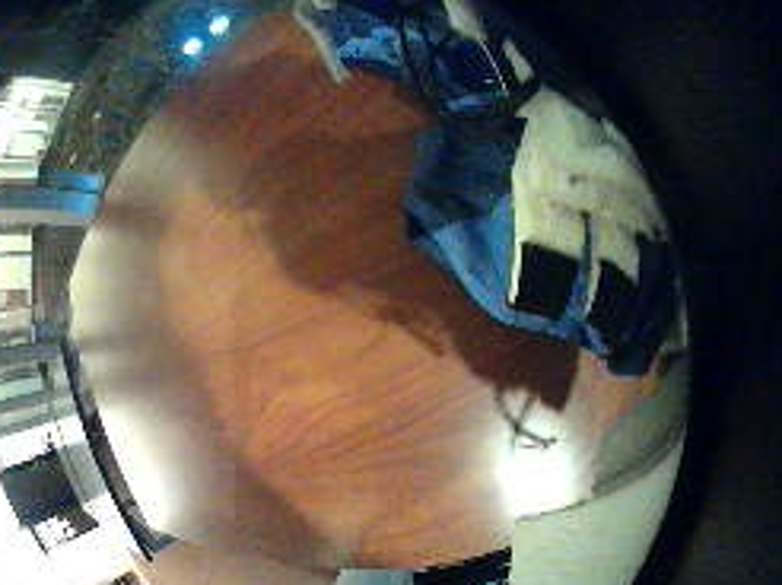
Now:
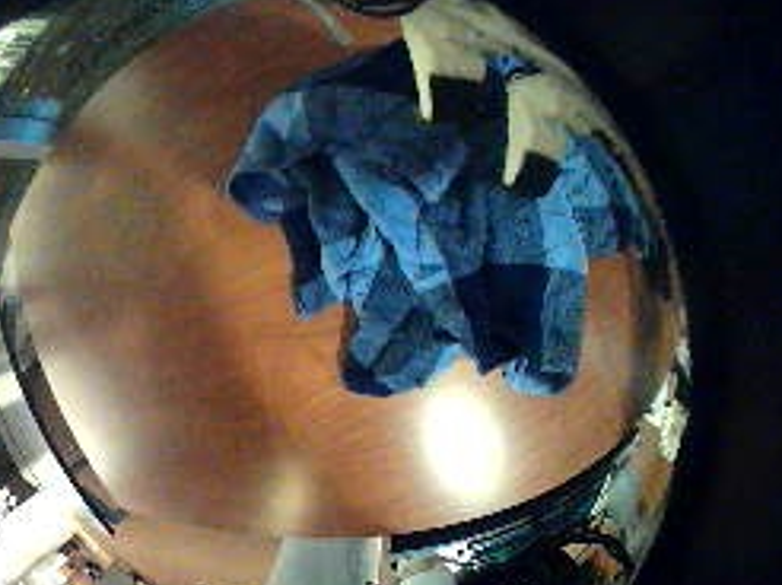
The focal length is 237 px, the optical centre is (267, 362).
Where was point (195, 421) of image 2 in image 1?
[189, 434]
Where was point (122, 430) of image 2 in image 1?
[144, 448]
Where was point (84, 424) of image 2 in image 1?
[120, 445]
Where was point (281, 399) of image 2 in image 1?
[243, 407]
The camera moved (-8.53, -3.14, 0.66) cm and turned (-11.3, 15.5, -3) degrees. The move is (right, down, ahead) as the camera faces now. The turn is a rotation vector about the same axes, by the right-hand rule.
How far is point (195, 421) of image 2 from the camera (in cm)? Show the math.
In image 1: (189, 434)
Lens distortion: small
Corrected for the turn = (189, 434) rotated by (11.3, -15.5, 3) degrees = (111, 385)
Disparity in x = 111 − 195 = -84 px
Pixels from centre = 111 − 267 = -156 px
Depth = (focal length × move right − pixels from centre × move ahead) ÷ disparity = (237 × (-8.53) − (-156) × 0.66) ÷ (-84) = (-2021.61 − (-102.96)) ÷ (-84) = -1918.65 ÷ (-84) = 22.8 cm
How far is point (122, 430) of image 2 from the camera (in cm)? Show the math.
In image 1: (144, 448)
Lens distortion: too large to triangulate
Depth ≈ 27.5 cm
